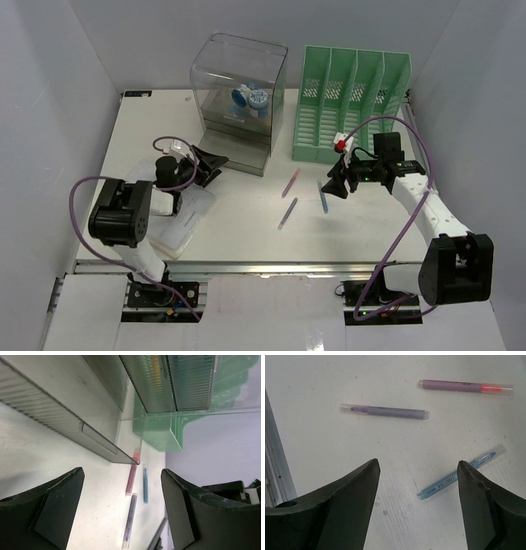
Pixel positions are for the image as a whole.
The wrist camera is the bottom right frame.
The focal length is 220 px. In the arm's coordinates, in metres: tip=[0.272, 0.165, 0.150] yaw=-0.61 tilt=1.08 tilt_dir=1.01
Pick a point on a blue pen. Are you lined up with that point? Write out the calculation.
Blue pen: pixel (445, 482)
Where the gripper would land, going straight down: (431, 474)
Error right in the image ≈ 0.016 m
Error up in the image ≈ -0.009 m
Image right, in the arm's axes = (cos(yaw), sin(yaw)) = (cos(-0.61), sin(-0.61)) = (0.820, -0.573)
Image up, in the arm's axes = (-sin(yaw), cos(yaw)) = (0.573, 0.820)
Move = error right × image right + error up × image up = 0.016 × (0.820, -0.573) + (-0.009) × (0.573, 0.820) = (0.008, -0.017) m
Goal = tip + move = (0.272, 0.165) + (0.008, -0.017) = (0.280, 0.148) m
Distance to move = √(0.008² + (-0.017)²) = 0.019 m
Lined up (within 0.02 m)? 0.019 < 0.02, so yes
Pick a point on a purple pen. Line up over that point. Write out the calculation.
Purple pen: pixel (384, 410)
Where the gripper would land, going straight down: (431, 474)
Error right in the image ≈ -0.061 m
Error up in the image ≈ 0.083 m
Image right, in the arm's axes = (cos(yaw), sin(yaw)) = (cos(-0.61), sin(-0.61)) = (0.820, -0.573)
Image up, in the arm's axes = (-sin(yaw), cos(yaw)) = (0.573, 0.820)
Move = error right × image right + error up × image up = -0.061 × (0.820, -0.573) + 0.083 × (0.573, 0.820) = (-0.002, 0.103) m
Goal = tip + move = (0.272, 0.165) + (-0.002, 0.103) = (0.270, 0.268) m
Distance to move = √((-0.002)² + 0.103²) = 0.103 m
Already lined up (within 0.02 m)? 0.103 ≥ 0.02, so no
